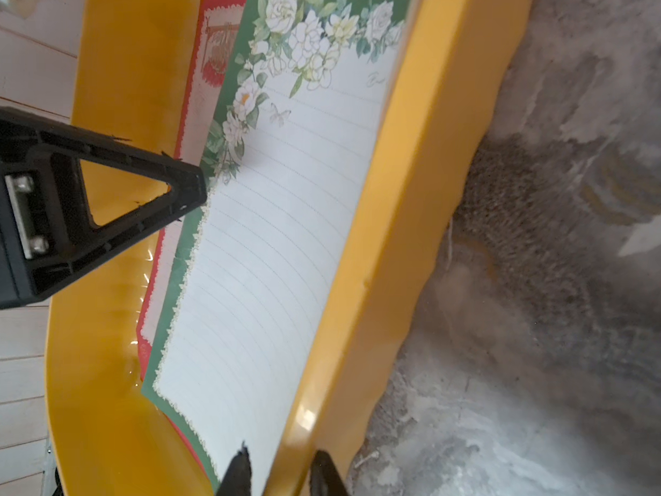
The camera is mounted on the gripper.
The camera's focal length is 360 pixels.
Prompt: Does the spot at (x=336, y=120) appear deeper in the image than the spot at (x=558, y=103)?
Response: Yes

Prompt: How far away does the spot at (x=205, y=367) sit from the point where this was shot?
Response: 19.9 centimeters

Prompt: Camera-to-spot at (x=30, y=433) range?
Response: 48.8 centimeters

Prompt: Length of the straight line joining the spot at (x=30, y=433) and the spot at (x=282, y=36)?
Response: 65.2 centimeters

Prompt: How far apart, point to point, are the spot at (x=616, y=366) and the spot at (x=336, y=120)?
Response: 12.0 centimeters

Prompt: What's the camera's distance to the spot at (x=282, y=36)?
Response: 17.3 centimeters

Prompt: How much farther into the scene does the spot at (x=221, y=131) lie than the spot at (x=616, y=366)?
Response: 9.7 centimeters

